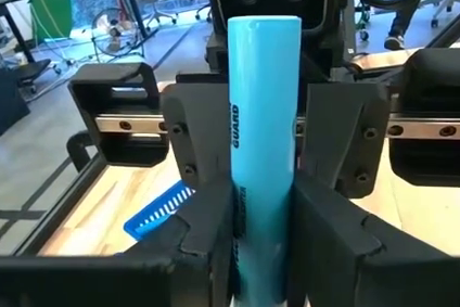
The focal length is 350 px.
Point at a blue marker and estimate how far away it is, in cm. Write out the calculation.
Location: (263, 156)
Endpoints: (231, 166), (294, 166)
Apparent size = 294 − 231 = 63 px
True size ≈ 1.6 cm
Distance = focal length × true size ÷ apparent size = 350 × 1.6 ÷ 63 = 8.9 cm
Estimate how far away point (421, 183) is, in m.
0.159
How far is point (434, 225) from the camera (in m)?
0.359
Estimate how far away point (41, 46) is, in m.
5.156
